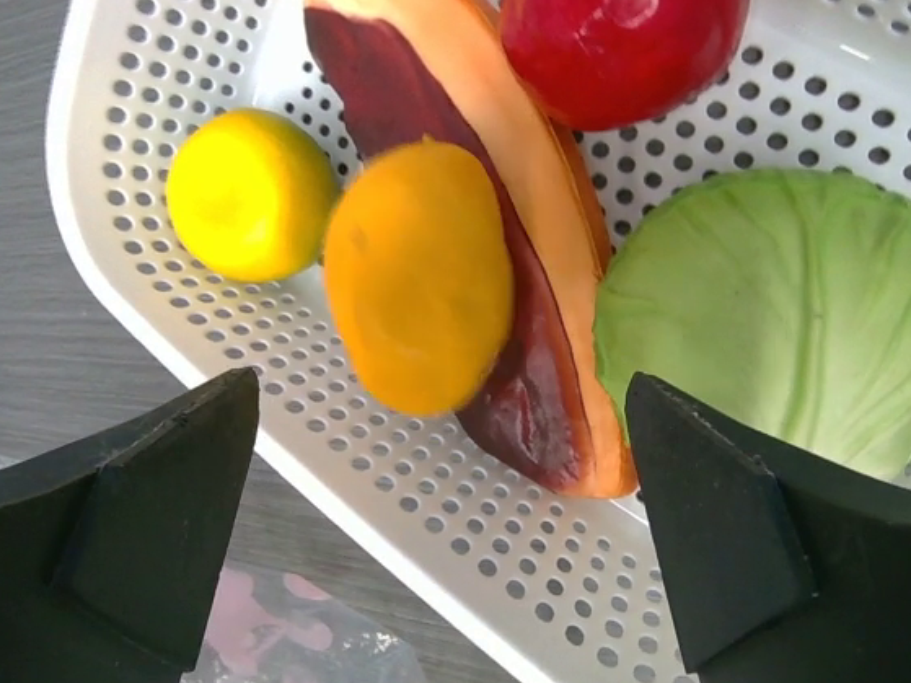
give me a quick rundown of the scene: A white perforated basket sits on a grey wood-look surface, holding yellow, orange and red rounded items, a green cabbage-like piece and a long dark red and orange piece. Two dark gripper fingers reach in from the bottom corners. A clear plastic bag with pink markings lies outside the basket.
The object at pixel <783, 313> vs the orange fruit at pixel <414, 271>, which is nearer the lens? object at pixel <783, 313>
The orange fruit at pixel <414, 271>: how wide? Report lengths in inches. 2.5
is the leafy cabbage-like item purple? No, it's light green.
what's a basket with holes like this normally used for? Holding or draining items
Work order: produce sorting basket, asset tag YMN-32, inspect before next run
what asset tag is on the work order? YMN-32
